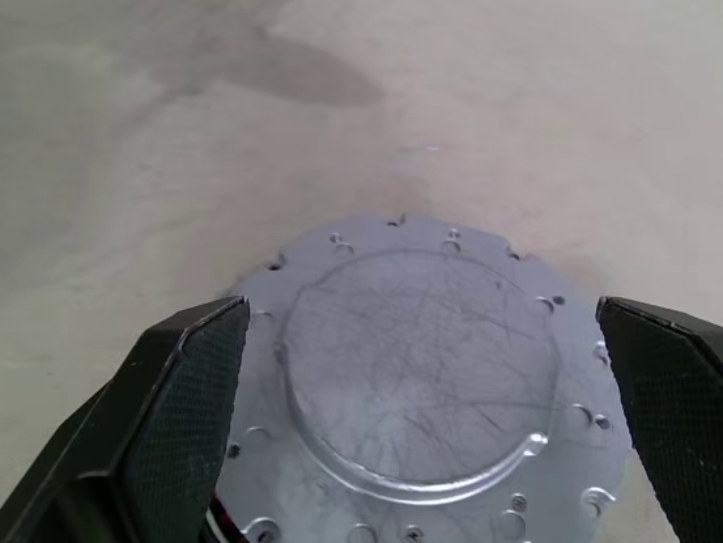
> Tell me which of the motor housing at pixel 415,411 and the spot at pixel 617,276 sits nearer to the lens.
The motor housing at pixel 415,411
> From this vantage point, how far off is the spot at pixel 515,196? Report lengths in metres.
0.164 metres
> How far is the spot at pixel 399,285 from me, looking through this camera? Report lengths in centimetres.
11.3 centimetres
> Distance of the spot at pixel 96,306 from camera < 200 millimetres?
Yes
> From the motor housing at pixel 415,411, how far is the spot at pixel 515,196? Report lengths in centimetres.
9.2 centimetres
